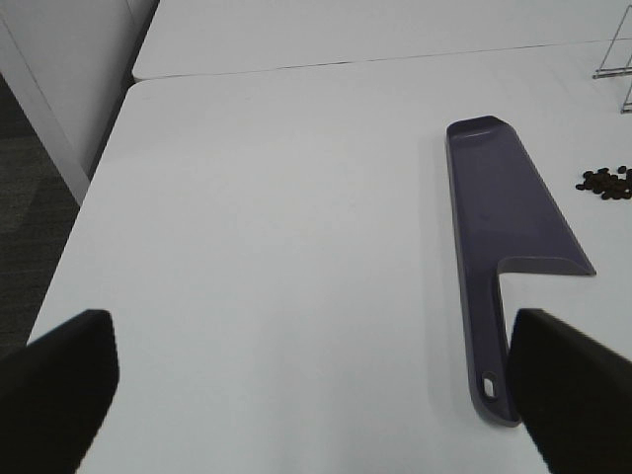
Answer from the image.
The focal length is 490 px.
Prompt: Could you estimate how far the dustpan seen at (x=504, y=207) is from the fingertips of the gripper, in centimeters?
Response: 40.3 centimeters

